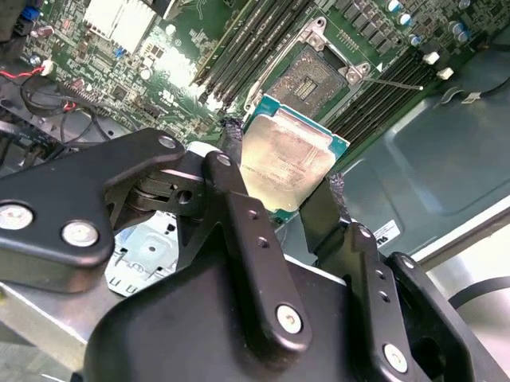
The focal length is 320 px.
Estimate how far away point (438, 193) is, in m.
0.223
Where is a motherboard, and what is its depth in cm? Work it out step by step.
Position in the image: (179, 64)
Opposite edges: (49, 77), (450, 77)
Size in the image = 450 − 49 = 401 px
True size ≈ 35.3 cm
Distance from the camera = focal length × true size ÷ size in the image = 320 × 35.3 ÷ 401 = 28.2 cm
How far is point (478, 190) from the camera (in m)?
0.199
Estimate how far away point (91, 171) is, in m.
0.076
